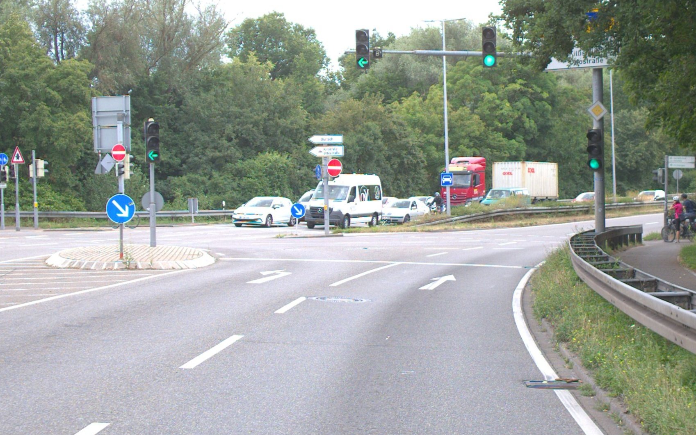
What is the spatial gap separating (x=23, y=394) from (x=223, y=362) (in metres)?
2.67

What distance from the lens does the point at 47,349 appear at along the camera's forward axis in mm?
13787

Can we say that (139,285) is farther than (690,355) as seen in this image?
Yes

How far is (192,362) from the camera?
12869 millimetres

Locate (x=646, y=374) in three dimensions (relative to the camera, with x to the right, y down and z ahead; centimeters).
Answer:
(218, 114, 1026)

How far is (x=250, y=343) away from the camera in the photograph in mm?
14827

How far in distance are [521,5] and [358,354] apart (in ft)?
56.2

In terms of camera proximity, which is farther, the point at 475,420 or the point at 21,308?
the point at 21,308

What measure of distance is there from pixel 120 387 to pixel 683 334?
174 inches

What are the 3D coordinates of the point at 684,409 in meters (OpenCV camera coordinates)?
(2.15, 1.22, 8.98)

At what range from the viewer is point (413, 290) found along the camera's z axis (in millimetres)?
24910

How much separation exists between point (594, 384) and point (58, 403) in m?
4.68

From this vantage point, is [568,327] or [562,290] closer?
[568,327]

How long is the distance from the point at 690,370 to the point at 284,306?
10.4m

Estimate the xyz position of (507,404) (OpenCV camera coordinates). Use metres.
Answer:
(1.22, 1.42, 10.75)

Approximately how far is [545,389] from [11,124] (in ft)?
221

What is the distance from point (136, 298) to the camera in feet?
70.2

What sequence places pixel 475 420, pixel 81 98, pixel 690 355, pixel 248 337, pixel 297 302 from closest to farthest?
pixel 475 420 → pixel 690 355 → pixel 248 337 → pixel 297 302 → pixel 81 98

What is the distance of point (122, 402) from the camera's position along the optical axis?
33.4 ft

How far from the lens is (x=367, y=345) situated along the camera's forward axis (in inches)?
586

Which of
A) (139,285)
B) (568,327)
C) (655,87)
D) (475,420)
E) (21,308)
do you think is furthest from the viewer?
(655,87)

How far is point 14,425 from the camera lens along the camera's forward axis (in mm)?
9096

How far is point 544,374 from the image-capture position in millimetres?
12746
